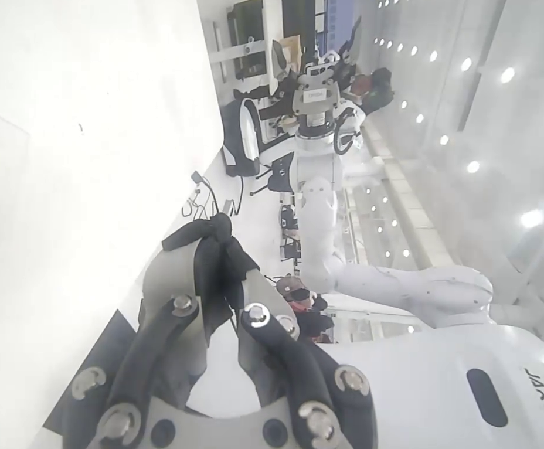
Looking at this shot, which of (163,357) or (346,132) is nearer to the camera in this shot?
(163,357)

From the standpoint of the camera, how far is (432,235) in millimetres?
5375

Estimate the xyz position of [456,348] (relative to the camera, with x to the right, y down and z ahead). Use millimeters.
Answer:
(272, 192, 439)

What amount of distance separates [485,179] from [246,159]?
4.42 m

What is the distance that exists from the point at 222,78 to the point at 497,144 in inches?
177.28

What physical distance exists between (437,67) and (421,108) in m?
0.69

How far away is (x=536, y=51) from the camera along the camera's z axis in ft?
14.35

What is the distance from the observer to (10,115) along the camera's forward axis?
0.691 ft

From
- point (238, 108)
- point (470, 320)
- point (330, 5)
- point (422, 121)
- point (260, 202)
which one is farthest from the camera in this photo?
point (422, 121)

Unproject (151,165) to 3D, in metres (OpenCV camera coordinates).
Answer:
(-0.208, -0.100, 0.425)

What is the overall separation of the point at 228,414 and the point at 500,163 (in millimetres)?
5748

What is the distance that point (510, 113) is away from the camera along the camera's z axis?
4.70 metres

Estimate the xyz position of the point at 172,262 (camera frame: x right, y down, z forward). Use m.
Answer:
(-0.042, 0.016, 0.101)

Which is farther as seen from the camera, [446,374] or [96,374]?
[446,374]

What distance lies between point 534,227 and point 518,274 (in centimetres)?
71.6

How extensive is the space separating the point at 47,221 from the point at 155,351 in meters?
0.27

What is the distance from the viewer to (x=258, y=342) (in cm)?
8.0

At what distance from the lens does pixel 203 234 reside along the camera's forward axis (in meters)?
0.12

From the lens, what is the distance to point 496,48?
4.91m

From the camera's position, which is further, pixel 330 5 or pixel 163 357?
pixel 330 5

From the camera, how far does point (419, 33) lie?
19.515ft

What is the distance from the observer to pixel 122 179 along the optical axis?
0.35m

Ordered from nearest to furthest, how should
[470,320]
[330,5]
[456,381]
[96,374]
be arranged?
[96,374] → [456,381] → [470,320] → [330,5]
